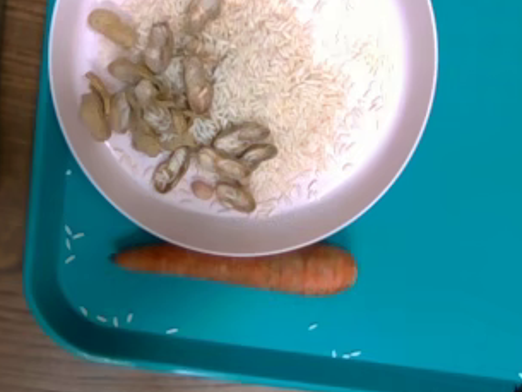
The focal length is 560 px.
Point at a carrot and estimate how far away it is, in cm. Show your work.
Pixel: (315, 271)
Edge pixels: (136, 270), (356, 270)
Size in the image = 356 - 136 = 220 px
Actual size ≈ 11.7 cm
Depth = focal length × actual size / size in the image = 560 × 11.7 / 220 = 29.8 cm
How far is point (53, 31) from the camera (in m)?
0.259
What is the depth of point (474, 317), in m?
0.327
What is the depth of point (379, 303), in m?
0.321
